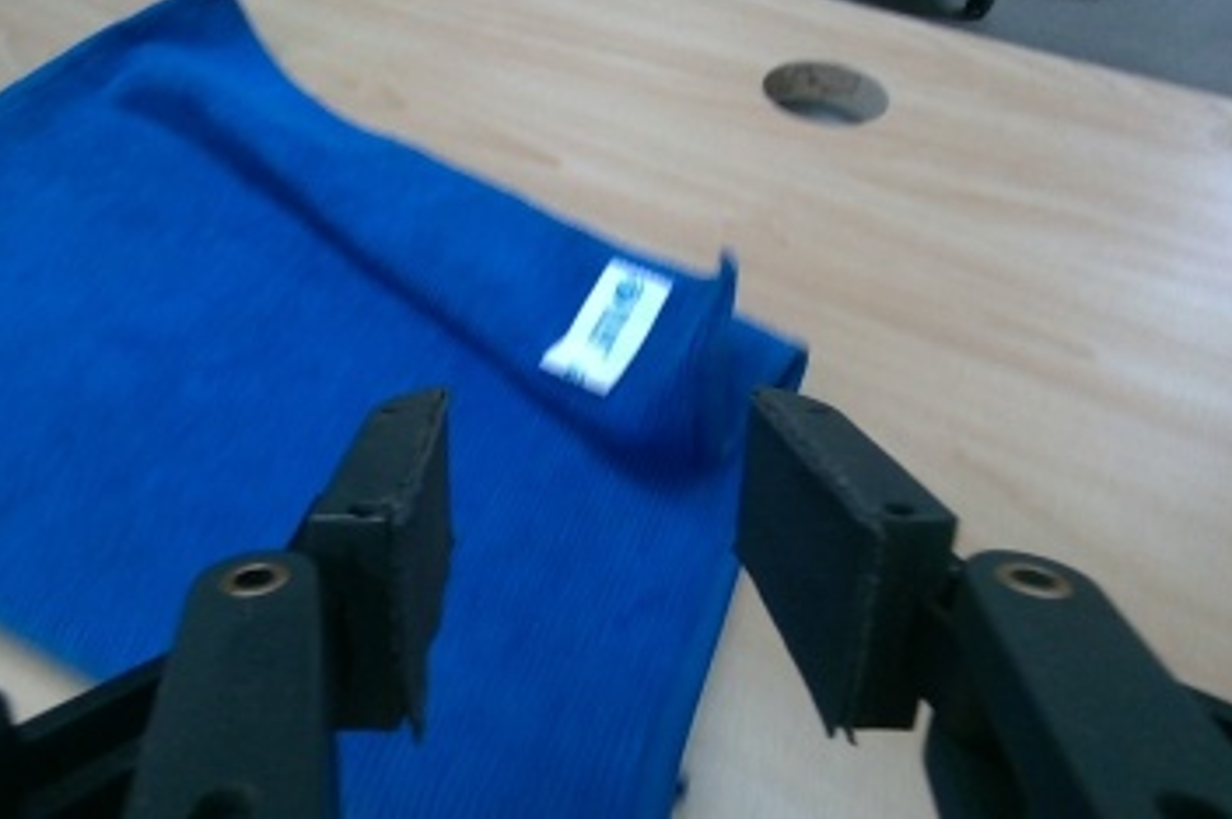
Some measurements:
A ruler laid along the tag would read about 0.035 m.
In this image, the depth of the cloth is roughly 0.221 m.
